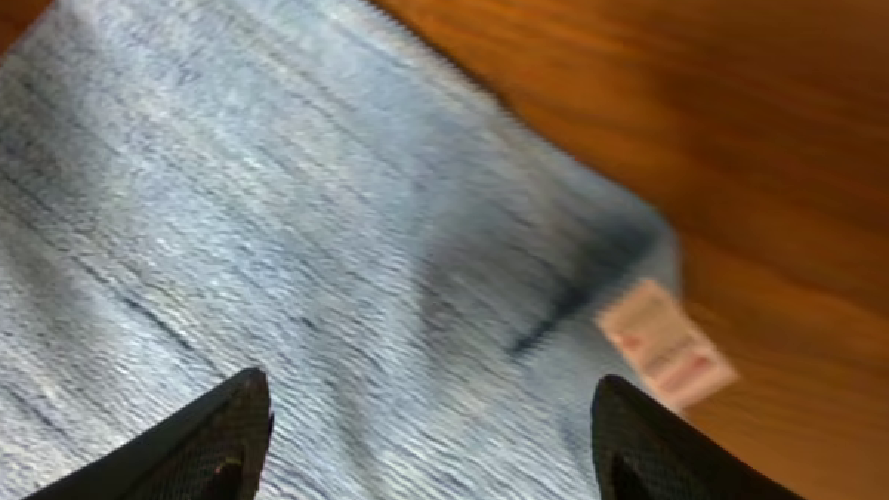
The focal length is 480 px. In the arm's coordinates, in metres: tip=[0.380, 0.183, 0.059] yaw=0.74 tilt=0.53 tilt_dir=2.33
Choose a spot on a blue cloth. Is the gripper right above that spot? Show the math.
Blue cloth: at (258, 196)
Going straight down, the gripper lands at: (432, 360)
Gap right in the picture: about -0.061 m
Gap up in the picture: about 0.056 m
Picture right, in the arm's axes = (cos(yaw), sin(yaw)) = (cos(0.74), sin(0.74)) = (0.738, 0.674)
Picture up, in the arm's axes = (-sin(yaw), cos(yaw)) = (-0.674, 0.738)
Move = gap right * picture right + gap up * picture up = -0.061 * (0.738, 0.674) + 0.056 * (-0.674, 0.738) = (-0.083, 0.000) m
New position = tip + move = (0.380, 0.183) + (-0.083, 0.000) = (0.297, 0.183) m
Distance to move = sqrt((-0.083)^2 + 0.000^2) = 0.083 m
Lined up (within 0.02 m)? 0.083 >= 0.02, so no
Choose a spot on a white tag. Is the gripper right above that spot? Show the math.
White tag: at (685, 370)
Going straight down, the gripper lands at: (432, 360)
Gap right in the picture: about 0.085 m
Gap up in the picture: about -0.003 m
Picture right, in the arm's axes = (cos(yaw), sin(yaw)) = (cos(0.74), sin(0.74)) = (0.738, 0.674)
Picture up, in the arm's axes = (-sin(yaw), cos(yaw)) = (-0.674, 0.738)
Move = gap right * picture right + gap up * picture up = 0.085 * (0.738, 0.674) + (-0.003) * (-0.674, 0.738) = (0.065, 0.055) m
New position = tip + move = (0.380, 0.183) + (0.065, 0.055) = (0.445, 0.238) m
Distance to move = sqrt(0.065^2 + 0.055^2) = 0.085 m
Lined up (within 0.02 m)? 0.085 >= 0.02, so no
